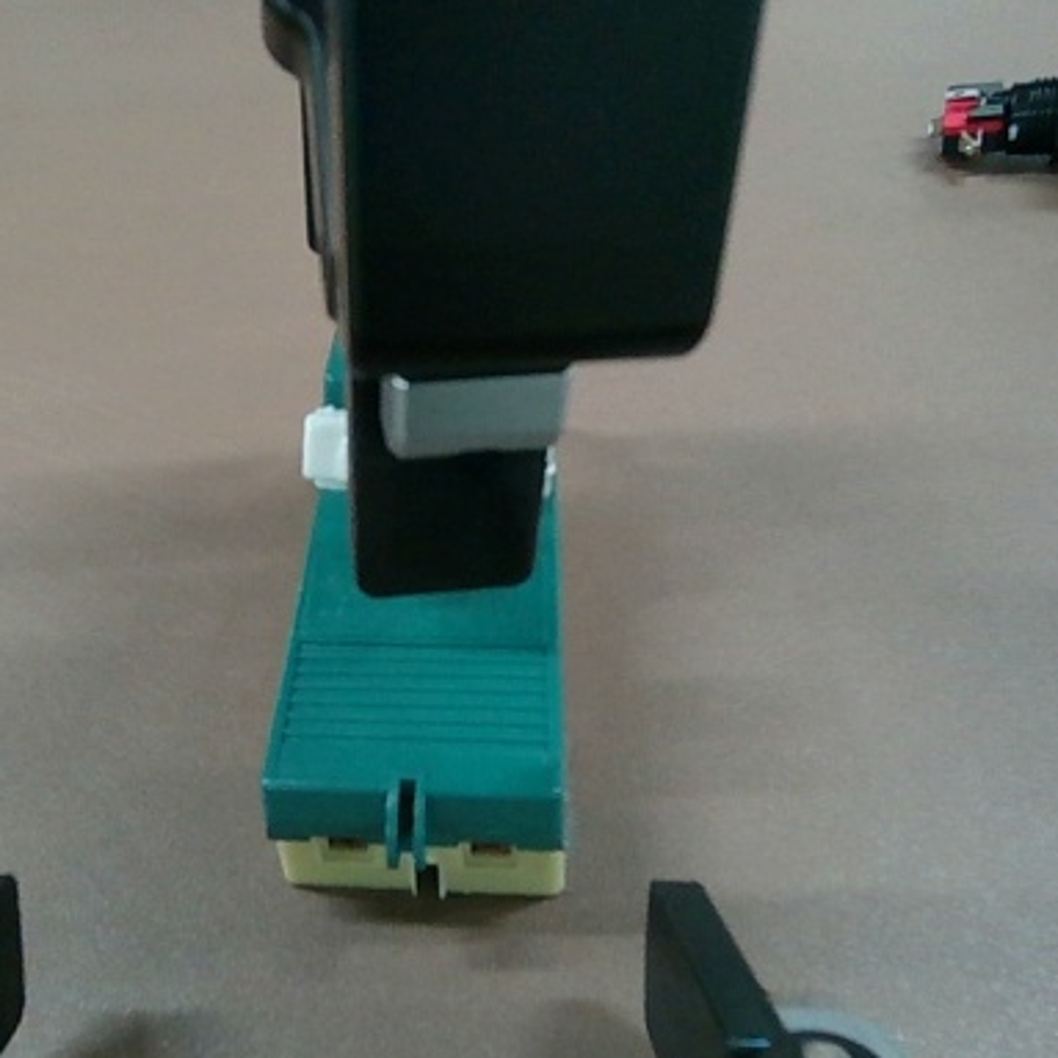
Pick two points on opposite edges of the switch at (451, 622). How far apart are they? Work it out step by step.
True size: about 4.2 cm
Edges: (293, 612), (560, 629)
Apparent size = sqrt((560 - 293)^2 + (629 - 612)^2) = 268 px
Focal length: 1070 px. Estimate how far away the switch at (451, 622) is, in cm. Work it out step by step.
Distance from the camera = focal length * true size / apparent size = 1070 * 4.2 / 268 = 16.8 cm
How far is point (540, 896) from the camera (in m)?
0.17
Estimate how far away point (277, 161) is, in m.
0.37
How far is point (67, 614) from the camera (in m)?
0.22
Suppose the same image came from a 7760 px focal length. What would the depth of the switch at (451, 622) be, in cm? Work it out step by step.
Distance from the camera = focal length * true size / apparent size = 7760 * 4.2 / 268 = 121.6 cm
